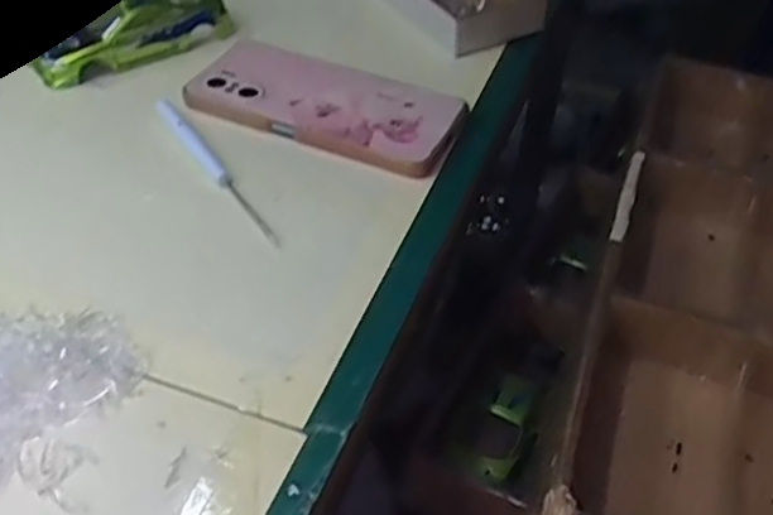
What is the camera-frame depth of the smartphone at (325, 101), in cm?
48.4
